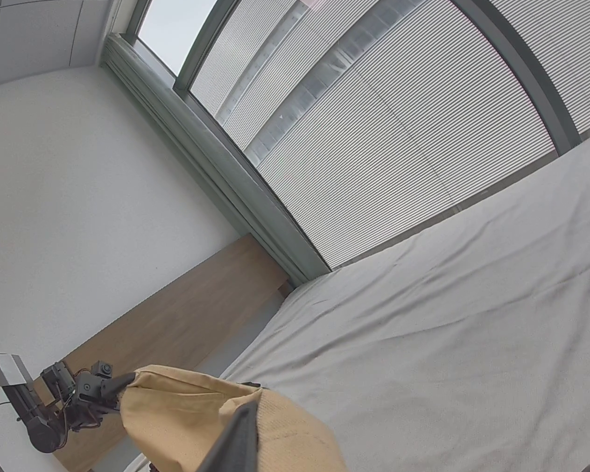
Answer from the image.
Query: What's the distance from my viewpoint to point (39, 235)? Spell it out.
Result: Seventy-nine centimetres.
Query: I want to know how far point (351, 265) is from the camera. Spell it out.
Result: One hundred twenty-five centimetres.
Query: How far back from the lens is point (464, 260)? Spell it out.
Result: Sixty centimetres.
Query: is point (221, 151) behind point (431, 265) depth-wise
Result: Yep.
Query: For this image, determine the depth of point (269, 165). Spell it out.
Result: One hundred forty-eight centimetres.
